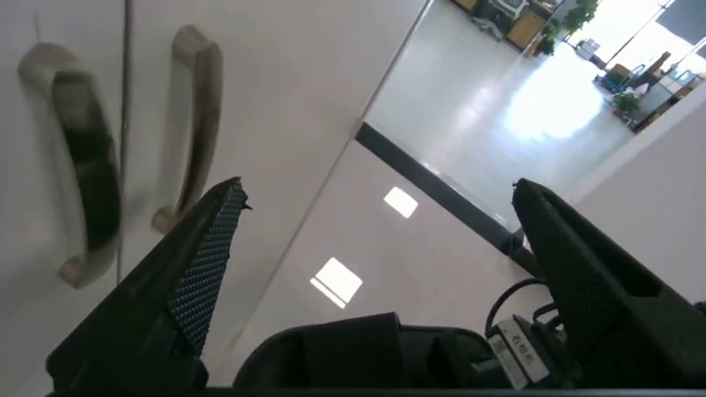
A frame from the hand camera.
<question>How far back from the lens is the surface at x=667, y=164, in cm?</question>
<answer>103.9 centimeters.</answer>
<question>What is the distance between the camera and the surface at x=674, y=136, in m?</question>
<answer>1.021 meters.</answer>
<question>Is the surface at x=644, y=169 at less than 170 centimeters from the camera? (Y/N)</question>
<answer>Y.</answer>
